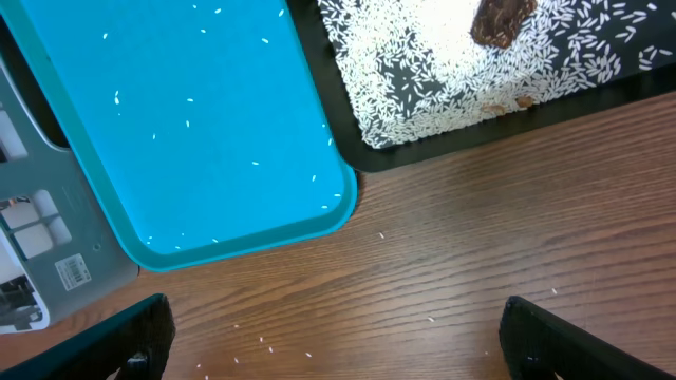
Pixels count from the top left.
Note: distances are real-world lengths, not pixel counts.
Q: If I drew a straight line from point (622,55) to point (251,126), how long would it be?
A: around 27.9 cm
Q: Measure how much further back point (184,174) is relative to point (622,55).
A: around 13.6 cm
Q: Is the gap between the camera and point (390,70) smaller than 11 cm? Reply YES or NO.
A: NO
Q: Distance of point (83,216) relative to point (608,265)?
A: around 50.4 cm
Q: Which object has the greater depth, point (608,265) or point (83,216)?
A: point (83,216)
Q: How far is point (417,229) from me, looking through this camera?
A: around 29.9 cm
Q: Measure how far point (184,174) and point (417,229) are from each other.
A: around 24.0 cm
